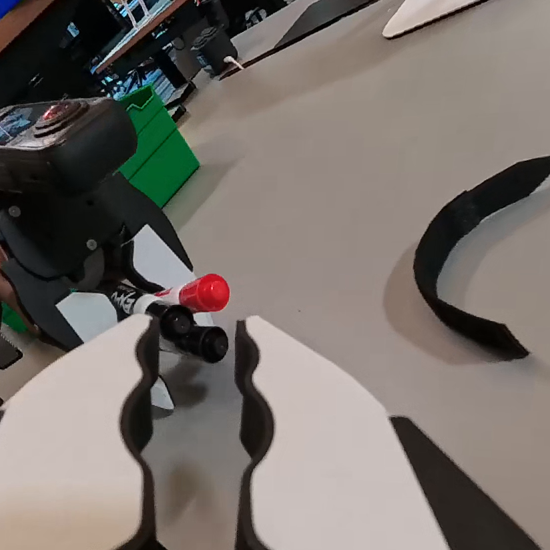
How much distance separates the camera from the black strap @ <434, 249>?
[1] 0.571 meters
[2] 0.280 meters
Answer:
[2] 0.280 meters
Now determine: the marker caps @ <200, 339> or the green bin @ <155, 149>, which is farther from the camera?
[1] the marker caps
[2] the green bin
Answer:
[2] the green bin
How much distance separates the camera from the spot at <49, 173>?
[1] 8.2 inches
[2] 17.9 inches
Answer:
[1] 8.2 inches
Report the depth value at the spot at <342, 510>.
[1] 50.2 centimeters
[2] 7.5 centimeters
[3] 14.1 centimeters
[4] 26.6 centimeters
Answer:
[2] 7.5 centimeters
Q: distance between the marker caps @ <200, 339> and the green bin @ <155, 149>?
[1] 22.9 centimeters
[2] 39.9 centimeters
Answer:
[2] 39.9 centimeters
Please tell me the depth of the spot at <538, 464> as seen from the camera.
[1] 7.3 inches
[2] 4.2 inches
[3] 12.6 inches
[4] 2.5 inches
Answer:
[1] 7.3 inches
